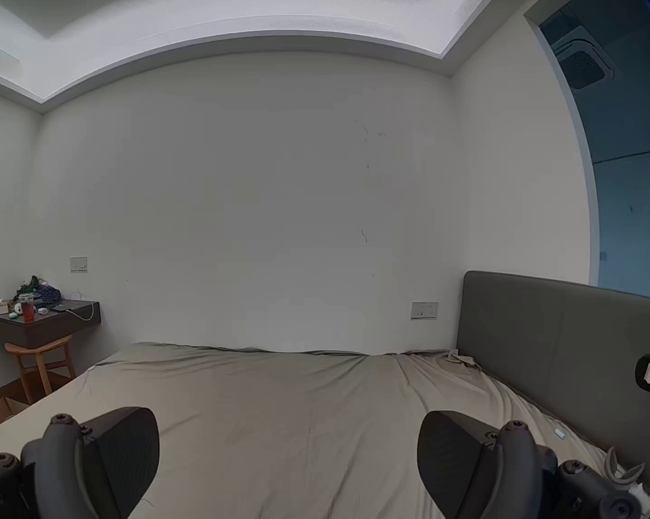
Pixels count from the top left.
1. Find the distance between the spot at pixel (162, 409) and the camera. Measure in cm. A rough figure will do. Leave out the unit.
65
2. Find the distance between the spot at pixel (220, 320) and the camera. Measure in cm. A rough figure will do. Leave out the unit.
129
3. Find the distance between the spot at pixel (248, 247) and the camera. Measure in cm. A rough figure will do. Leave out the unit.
131
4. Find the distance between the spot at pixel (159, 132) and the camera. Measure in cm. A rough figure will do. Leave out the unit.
123
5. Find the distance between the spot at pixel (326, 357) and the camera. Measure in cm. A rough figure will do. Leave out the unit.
130
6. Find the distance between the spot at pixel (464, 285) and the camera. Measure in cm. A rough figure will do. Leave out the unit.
141
